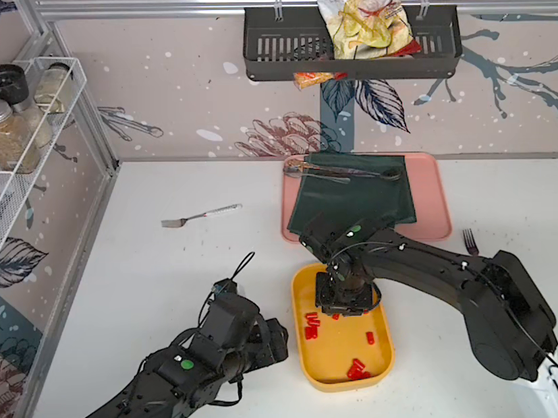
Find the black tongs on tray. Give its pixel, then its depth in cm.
(294, 165), 121.3 cm
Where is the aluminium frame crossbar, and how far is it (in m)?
(48, 5), 0.943 m
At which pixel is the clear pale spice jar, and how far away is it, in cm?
(50, 82), 87.1 cm
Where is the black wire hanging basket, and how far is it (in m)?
(276, 48), 1.081 m
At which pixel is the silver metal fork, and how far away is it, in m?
(179, 222), 1.103 m
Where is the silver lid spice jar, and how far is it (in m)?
(7, 133), 0.727 m
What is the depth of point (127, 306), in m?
1.003
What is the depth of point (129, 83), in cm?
112.5
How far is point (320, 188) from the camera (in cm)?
117.8
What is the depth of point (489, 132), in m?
1.241
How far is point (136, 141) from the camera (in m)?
1.234
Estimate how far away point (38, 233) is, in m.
0.993
